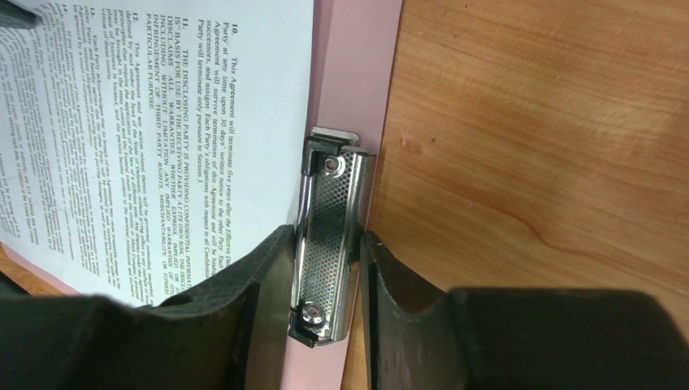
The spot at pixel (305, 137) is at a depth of fifteen centimetres.
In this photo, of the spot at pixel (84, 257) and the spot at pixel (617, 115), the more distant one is the spot at pixel (84, 257).
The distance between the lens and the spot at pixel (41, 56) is twenty centimetres.
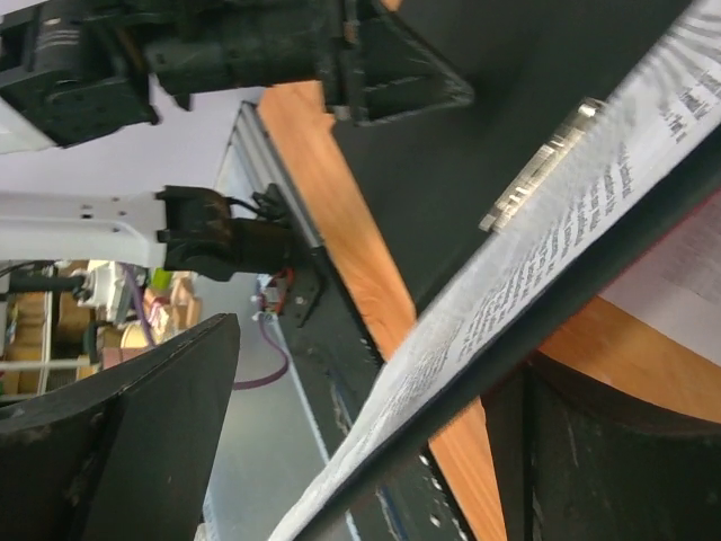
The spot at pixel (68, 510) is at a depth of seven centimetres.
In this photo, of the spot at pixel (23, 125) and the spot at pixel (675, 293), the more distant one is the spot at pixel (23, 125).
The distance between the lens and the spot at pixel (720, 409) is twenty-one centimetres.
